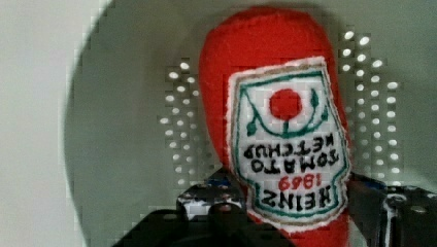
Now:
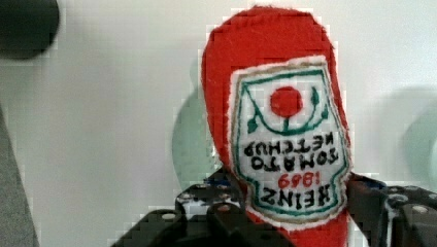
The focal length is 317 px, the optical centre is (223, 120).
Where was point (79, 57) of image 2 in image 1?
out of view
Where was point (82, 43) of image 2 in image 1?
out of view
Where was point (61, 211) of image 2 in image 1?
out of view
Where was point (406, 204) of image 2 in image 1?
on the gripper
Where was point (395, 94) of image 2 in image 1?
out of view
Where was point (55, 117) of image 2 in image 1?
out of view
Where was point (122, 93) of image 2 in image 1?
out of view
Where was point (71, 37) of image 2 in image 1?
out of view
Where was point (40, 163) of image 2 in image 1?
out of view
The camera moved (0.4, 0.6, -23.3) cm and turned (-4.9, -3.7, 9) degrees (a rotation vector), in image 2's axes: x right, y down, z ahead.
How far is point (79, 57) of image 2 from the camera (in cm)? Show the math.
Match in image 1: out of view, so can't triangulate
Depth ~ 35.0 cm
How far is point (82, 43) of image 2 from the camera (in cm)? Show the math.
Match in image 1: out of view, so can't triangulate
Depth ~ 34.9 cm
